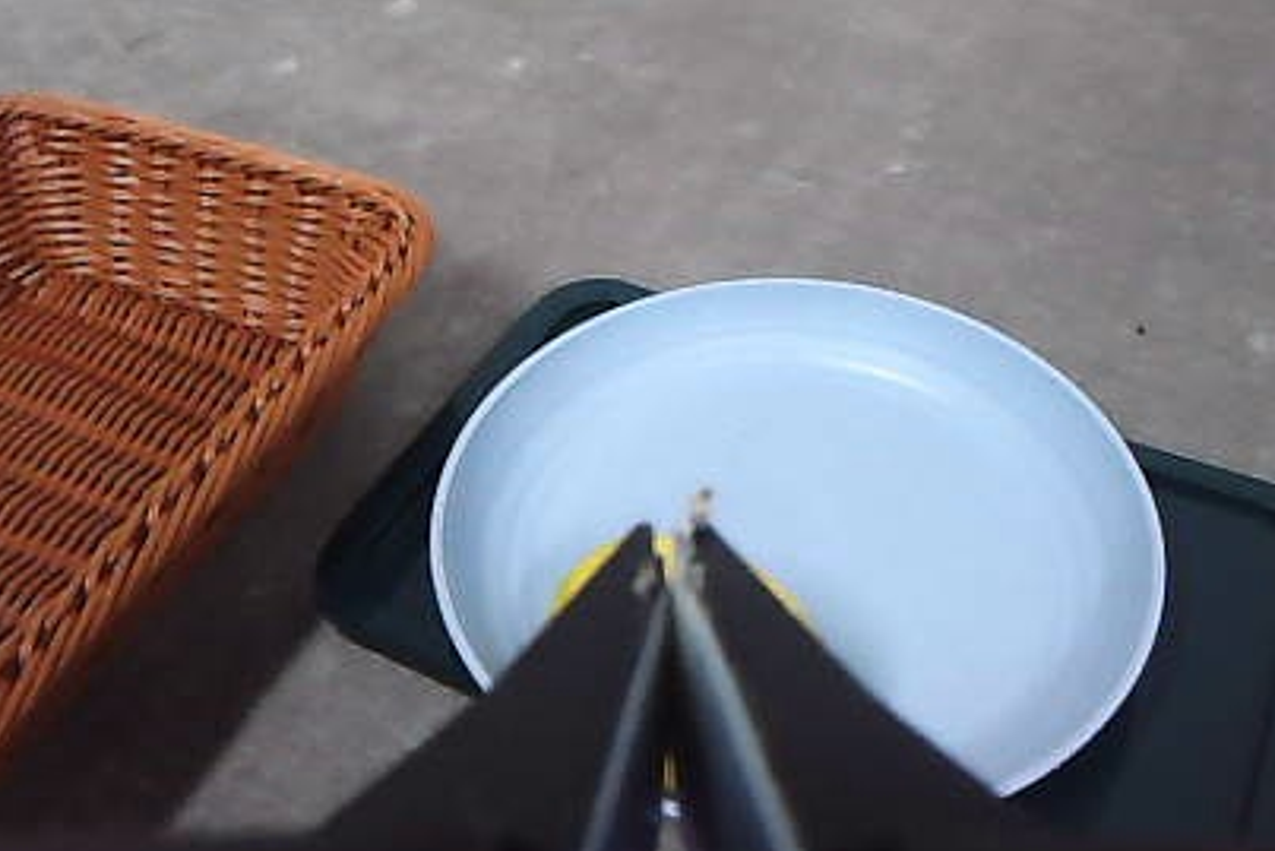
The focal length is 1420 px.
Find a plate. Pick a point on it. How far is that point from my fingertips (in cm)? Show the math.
Where the fingertips would meet: pixel (682, 628), depth ≈ 12.3 cm
Plate: pixel (957, 520), depth ≈ 41.7 cm
Forward = object depth - fingertip depth = 41.7 - 12.3 = 29.4 cm
Right of the fingertips ≈ 8.3 cm
Down from the fingertips ≈ 3.9 cm
Total distance = sqrt(forward^2 + right^2 + down^2) = sqrt(29.4^2 + 8.3^2 + 3.9^2) = 30.8 cm
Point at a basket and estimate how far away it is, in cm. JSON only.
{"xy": [23, 362], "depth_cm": 48.2}
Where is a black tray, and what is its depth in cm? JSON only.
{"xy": [1210, 748], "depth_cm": 36.6}
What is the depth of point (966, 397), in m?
0.443
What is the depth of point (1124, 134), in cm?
58.5
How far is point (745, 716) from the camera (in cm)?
9.3
